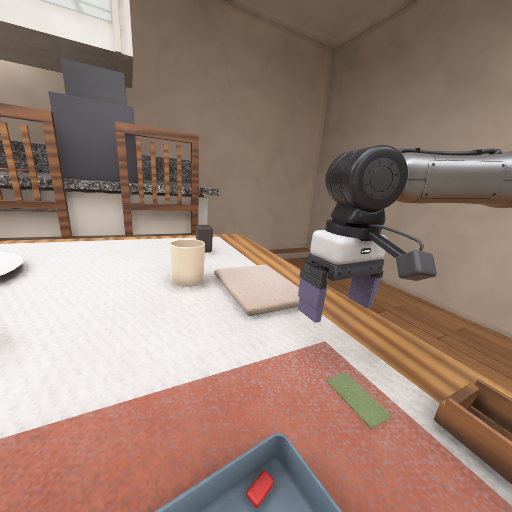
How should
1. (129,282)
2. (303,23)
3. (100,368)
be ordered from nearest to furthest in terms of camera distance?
(100,368), (129,282), (303,23)

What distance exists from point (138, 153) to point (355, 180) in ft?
4.426

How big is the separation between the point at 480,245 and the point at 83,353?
2.634 metres

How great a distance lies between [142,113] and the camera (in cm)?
242.3

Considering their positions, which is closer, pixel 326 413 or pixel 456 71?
pixel 326 413

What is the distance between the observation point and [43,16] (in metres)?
1.149

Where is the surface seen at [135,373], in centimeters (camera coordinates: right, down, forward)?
(-15.5, 15.1, 30.5)

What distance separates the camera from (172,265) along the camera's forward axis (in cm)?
54.2

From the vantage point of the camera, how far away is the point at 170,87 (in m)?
2.461

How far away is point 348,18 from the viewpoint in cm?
255.1

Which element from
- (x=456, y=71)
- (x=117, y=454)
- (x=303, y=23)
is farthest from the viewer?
(x=303, y=23)

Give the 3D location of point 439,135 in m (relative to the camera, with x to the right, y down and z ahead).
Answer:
(1.654, -1.086, 2.144)

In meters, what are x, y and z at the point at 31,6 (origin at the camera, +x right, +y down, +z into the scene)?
(-1.060, -1.179, 1.124)

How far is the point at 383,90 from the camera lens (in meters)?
2.579

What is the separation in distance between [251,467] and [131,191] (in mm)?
1430

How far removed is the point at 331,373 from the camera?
325 mm

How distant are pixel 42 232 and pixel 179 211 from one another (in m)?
0.709

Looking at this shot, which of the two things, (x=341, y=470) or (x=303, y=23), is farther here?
(x=303, y=23)

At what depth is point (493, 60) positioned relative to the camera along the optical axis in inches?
70.85

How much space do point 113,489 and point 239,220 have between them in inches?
123.98

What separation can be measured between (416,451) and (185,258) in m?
0.467

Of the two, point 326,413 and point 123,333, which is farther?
point 123,333

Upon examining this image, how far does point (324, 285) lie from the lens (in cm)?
29.5
